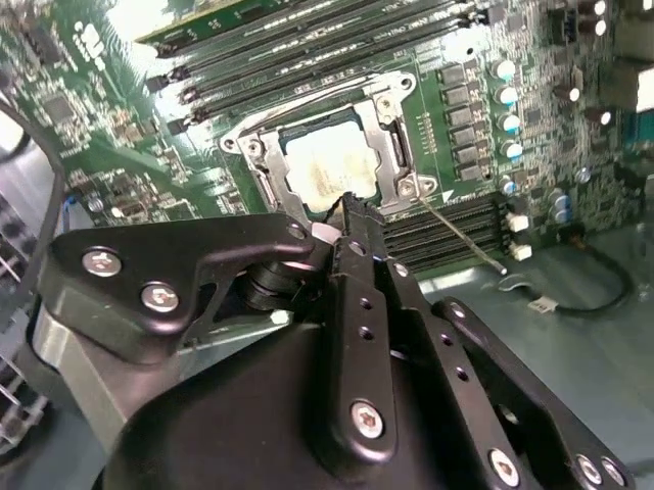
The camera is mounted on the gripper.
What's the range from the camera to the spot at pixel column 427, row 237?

9.3 in

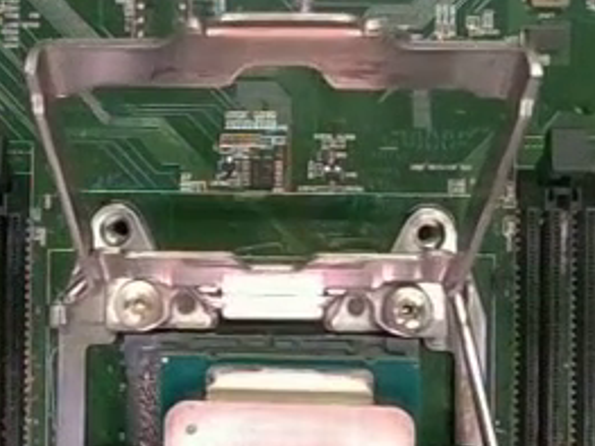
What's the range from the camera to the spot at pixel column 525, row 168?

6.4 in

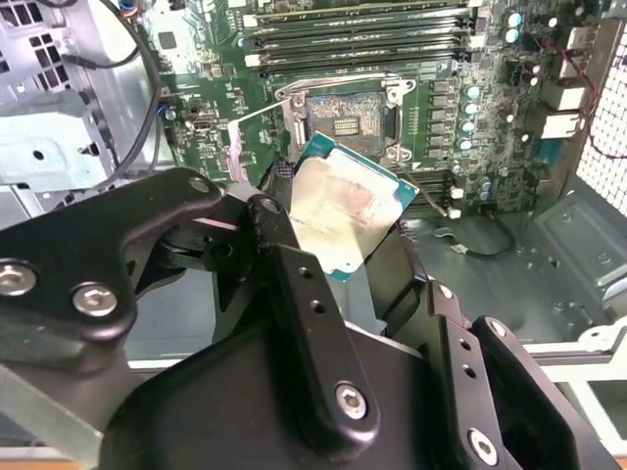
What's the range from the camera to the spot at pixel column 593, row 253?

9.5 in

